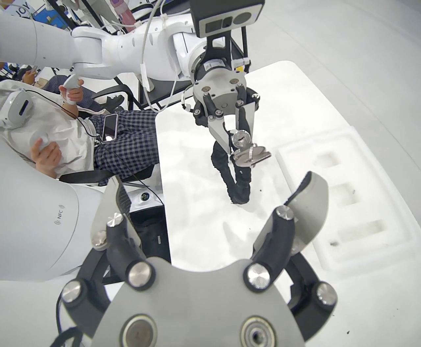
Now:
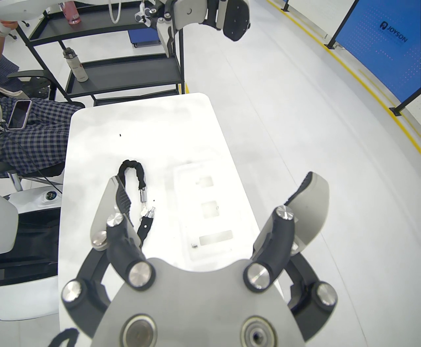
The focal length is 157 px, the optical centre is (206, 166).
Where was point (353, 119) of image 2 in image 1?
out of view
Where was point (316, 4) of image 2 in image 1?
out of view
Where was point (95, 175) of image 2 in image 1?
[191, 170]
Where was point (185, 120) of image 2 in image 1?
[273, 94]
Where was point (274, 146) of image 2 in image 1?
[368, 113]
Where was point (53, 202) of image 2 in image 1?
[148, 202]
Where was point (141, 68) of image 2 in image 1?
hidden
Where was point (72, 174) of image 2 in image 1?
[168, 172]
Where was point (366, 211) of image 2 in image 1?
out of view
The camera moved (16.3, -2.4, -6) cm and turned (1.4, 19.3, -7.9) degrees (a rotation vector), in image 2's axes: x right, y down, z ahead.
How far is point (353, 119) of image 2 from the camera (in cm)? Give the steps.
Match in image 1: out of view, so can't triangulate
Depth by eye ≈ 160.0 cm
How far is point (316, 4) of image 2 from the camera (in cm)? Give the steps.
Match in image 1: out of view, so can't triangulate
Depth by eye ≈ 225.9 cm
